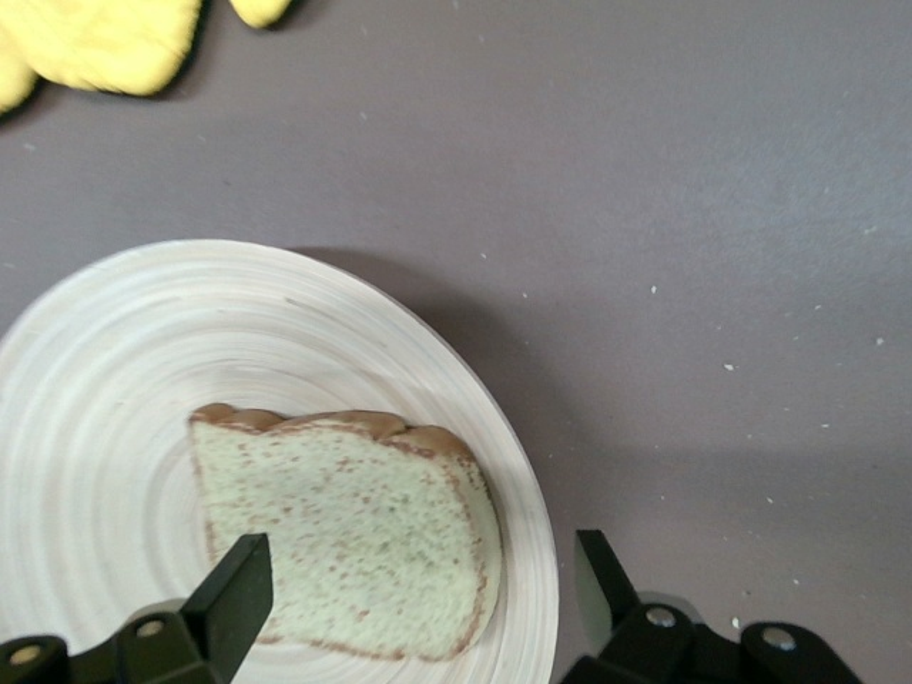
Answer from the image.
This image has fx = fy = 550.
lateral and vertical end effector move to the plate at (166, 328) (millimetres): left: 121, up: 57
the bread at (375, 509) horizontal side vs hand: left
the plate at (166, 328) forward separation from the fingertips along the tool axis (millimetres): 93
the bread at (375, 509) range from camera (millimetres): 221
